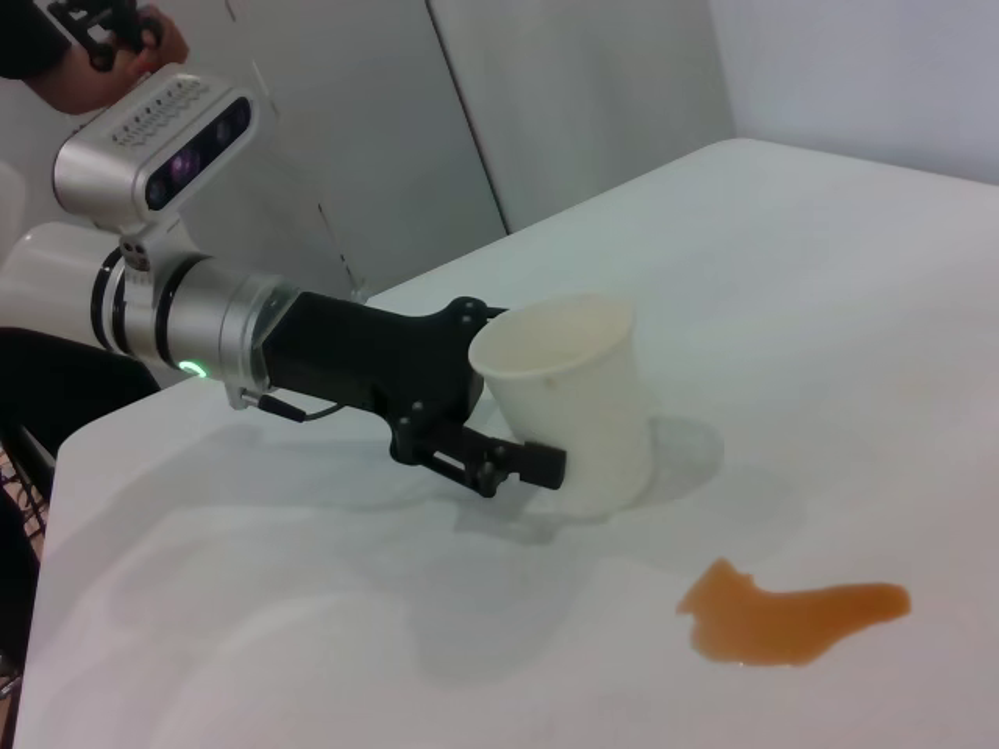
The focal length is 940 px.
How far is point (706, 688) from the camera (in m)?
0.31
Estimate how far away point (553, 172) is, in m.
1.68
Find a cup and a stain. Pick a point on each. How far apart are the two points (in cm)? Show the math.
Cup: at (522, 358), depth ≈ 41.9 cm
Stain: at (746, 624), depth ≈ 33.3 cm
Offset in the image plane ≈ 12.3 cm
Depth offset = 41.9 − 33.3 = 8.6 cm
Straight-line distance = √(offset in the image plane² + depth offset²) = √(12.3² + 8.6²) = 15.0 cm
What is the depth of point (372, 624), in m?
0.40
